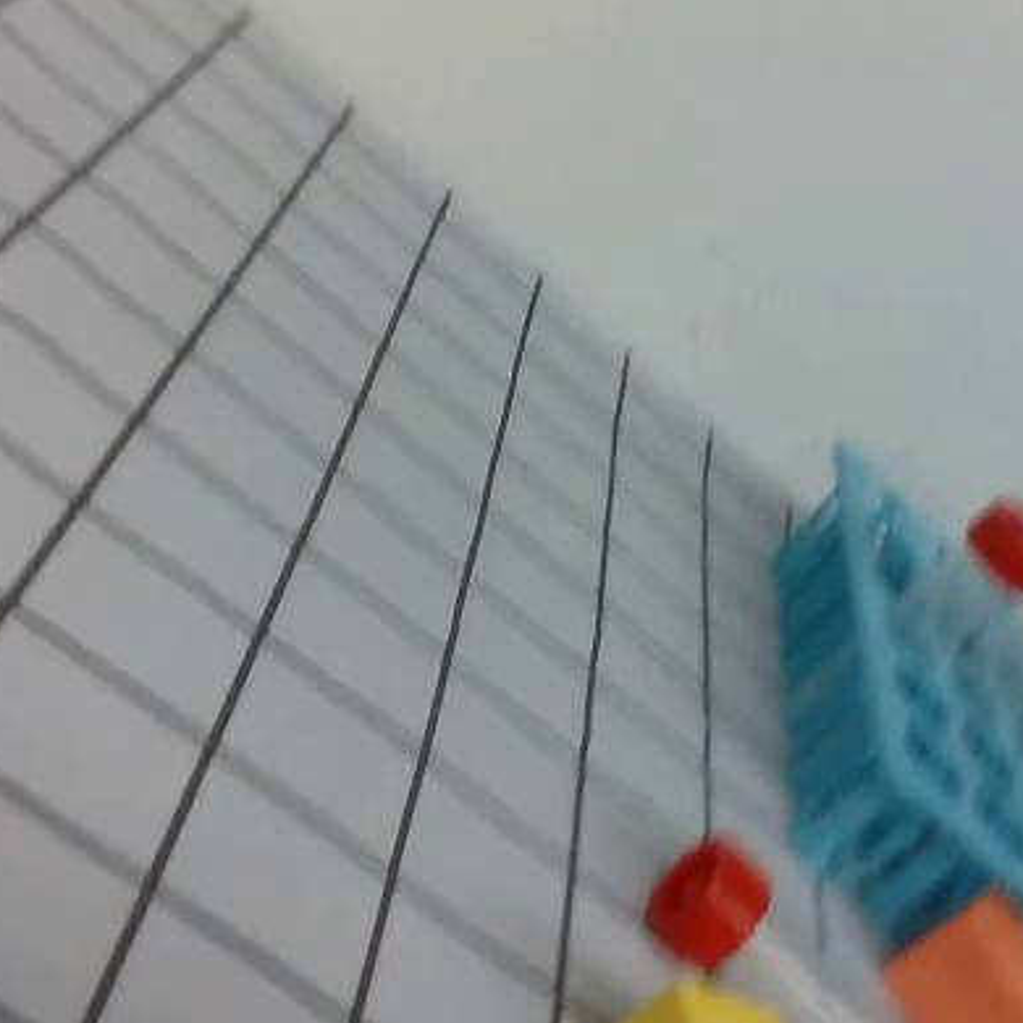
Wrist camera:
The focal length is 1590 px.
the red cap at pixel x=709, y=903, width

around 1.2 inches

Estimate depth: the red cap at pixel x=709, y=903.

around 15.4 inches

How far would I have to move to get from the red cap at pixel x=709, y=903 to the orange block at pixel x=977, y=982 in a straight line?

around 4.7 inches

